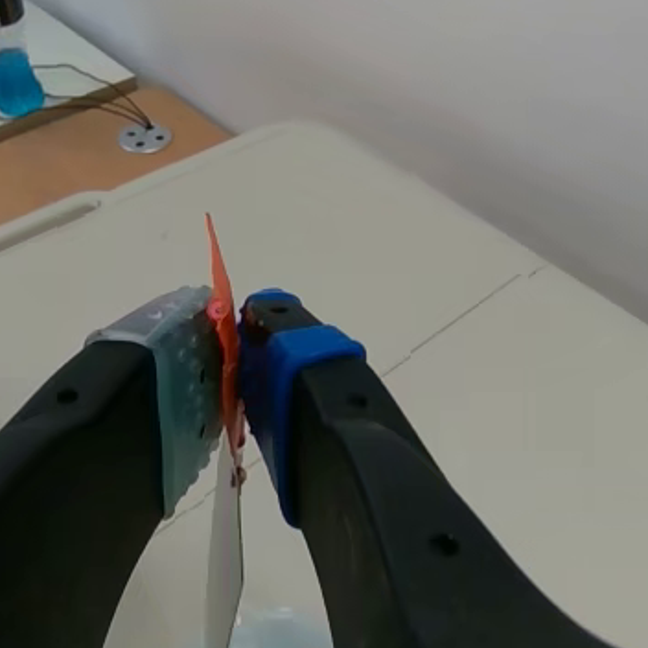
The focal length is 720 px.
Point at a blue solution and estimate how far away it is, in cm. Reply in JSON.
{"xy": [17, 87], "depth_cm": 101.5}
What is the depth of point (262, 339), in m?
0.11
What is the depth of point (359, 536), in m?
0.07
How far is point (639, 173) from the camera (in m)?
0.60
